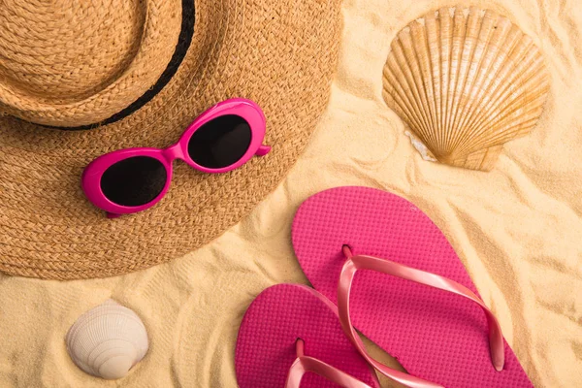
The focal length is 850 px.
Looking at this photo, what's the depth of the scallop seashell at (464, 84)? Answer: around 67.4cm
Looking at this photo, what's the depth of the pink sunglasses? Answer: around 61.4cm
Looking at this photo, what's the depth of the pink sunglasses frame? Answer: around 61.1cm
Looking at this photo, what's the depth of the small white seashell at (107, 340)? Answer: around 67.4cm
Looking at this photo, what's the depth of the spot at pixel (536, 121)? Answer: around 68.5cm
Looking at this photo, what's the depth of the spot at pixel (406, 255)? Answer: around 68.9cm
